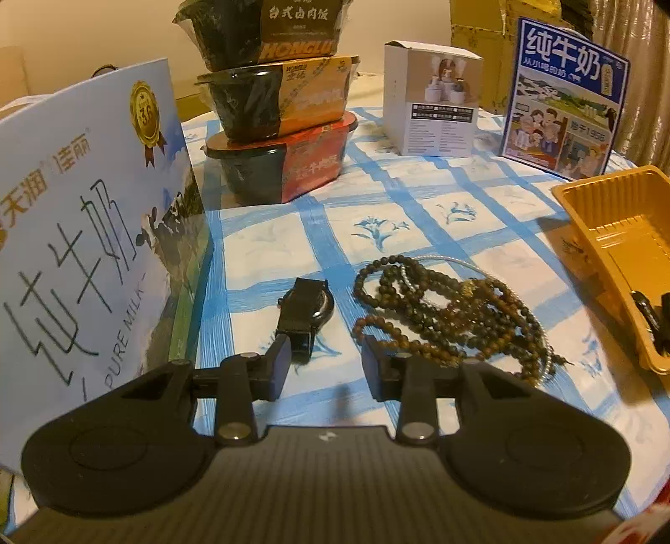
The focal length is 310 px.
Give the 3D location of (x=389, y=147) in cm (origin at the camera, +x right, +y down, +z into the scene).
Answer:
(10.8, -20.3, 50.3)

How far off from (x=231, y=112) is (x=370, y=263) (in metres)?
0.21

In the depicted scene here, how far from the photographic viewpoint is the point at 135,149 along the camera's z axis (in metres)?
0.15

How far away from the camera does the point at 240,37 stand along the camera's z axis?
9.06 inches

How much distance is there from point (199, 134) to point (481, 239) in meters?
0.57

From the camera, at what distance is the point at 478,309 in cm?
23.1

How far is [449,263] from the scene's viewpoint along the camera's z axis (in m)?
0.29

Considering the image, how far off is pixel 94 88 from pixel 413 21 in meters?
1.34

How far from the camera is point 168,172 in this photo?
20.1 centimetres

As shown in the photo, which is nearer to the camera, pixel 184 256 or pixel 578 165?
pixel 184 256

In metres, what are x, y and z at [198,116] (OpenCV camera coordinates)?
(-0.326, -0.377, 0.684)

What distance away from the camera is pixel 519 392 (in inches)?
2.71

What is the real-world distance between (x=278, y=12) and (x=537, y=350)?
0.38 metres

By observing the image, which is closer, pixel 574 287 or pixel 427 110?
pixel 574 287

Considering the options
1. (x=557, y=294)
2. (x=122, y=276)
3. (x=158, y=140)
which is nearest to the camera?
(x=122, y=276)

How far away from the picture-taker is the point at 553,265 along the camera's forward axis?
277mm

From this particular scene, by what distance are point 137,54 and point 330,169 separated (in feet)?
3.24

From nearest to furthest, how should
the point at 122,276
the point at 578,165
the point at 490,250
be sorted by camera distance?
1. the point at 122,276
2. the point at 490,250
3. the point at 578,165

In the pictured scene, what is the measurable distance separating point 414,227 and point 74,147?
0.31 m

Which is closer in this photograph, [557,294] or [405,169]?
[557,294]

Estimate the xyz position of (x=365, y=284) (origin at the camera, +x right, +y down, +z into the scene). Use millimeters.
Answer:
(34, 17, 270)

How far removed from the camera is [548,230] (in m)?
0.33

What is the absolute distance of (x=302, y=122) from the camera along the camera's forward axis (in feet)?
1.08
